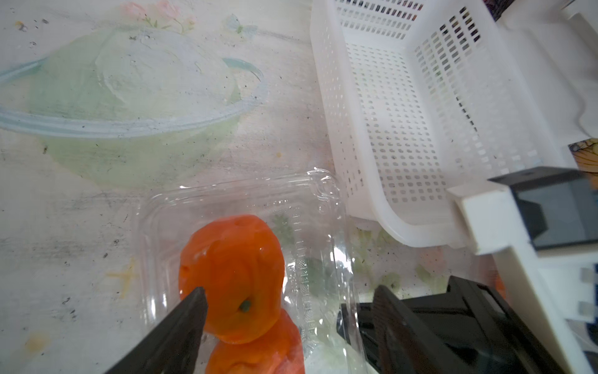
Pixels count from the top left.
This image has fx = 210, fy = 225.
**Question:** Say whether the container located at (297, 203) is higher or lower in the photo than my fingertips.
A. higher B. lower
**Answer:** A. higher

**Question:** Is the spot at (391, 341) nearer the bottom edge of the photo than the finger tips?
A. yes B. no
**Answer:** A. yes

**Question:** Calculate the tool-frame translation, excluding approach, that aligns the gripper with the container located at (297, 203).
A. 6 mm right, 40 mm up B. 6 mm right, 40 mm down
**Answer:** B. 6 mm right, 40 mm down

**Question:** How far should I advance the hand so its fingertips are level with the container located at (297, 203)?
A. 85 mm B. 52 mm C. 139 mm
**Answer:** C. 139 mm

